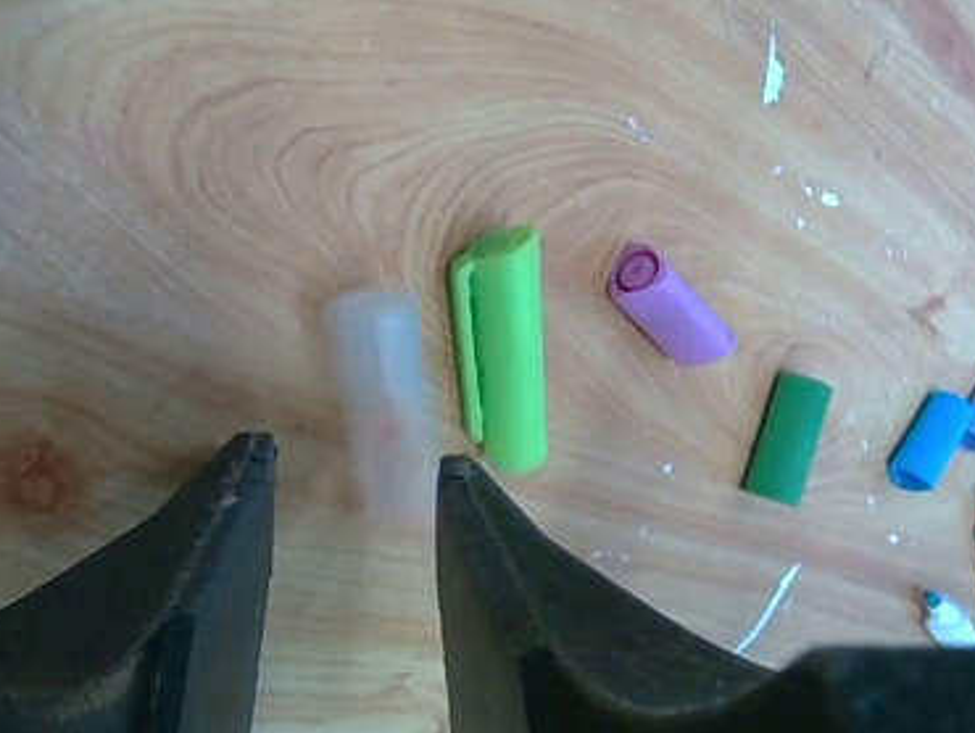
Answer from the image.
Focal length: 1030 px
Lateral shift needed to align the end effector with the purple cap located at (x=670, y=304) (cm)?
right: 6.0
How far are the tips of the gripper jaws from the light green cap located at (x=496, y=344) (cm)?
3.8
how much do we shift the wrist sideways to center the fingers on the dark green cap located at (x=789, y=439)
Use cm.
right: 10.1
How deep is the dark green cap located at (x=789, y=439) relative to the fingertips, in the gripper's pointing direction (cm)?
5.8
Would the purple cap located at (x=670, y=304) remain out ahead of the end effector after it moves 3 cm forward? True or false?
True.
